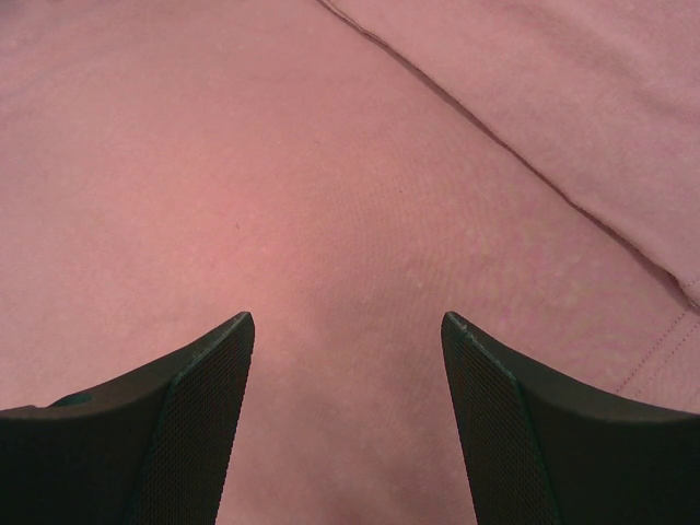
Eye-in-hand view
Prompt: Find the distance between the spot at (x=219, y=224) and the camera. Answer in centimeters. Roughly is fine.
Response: Roughly 22 cm.

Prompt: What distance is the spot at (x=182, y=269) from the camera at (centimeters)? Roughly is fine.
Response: Depth: 22 cm.

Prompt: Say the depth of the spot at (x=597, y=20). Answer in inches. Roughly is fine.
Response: 8 in from the camera.

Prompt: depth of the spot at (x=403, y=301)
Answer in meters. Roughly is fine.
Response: Approximately 0.19 m.

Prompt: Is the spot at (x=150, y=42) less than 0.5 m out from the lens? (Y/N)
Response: Y.

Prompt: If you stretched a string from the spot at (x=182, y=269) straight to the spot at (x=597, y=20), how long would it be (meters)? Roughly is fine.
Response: That's roughly 0.23 m.

